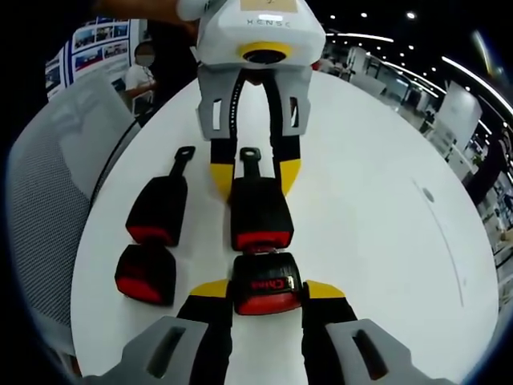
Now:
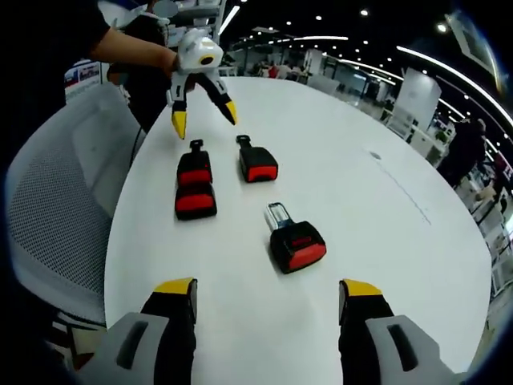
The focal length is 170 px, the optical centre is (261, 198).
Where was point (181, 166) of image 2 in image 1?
[134, 212]
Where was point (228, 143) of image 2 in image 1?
hidden
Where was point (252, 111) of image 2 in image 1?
hidden
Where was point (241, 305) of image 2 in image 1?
out of view
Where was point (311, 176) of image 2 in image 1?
[345, 242]
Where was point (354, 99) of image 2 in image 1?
[395, 104]
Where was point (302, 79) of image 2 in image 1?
[345, 75]
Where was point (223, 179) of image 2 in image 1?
[199, 234]
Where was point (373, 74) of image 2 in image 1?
[416, 81]
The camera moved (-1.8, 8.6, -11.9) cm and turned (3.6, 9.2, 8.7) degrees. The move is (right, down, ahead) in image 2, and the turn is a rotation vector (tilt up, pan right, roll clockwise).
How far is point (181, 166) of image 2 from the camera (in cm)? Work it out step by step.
In image 1: (134, 212)
Lens distortion: too large to triangulate
Estimated depth ≈ 22.3 cm
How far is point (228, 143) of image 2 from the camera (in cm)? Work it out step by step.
In image 1: hidden, so can't triangulate
Estimated depth ≈ 34.1 cm
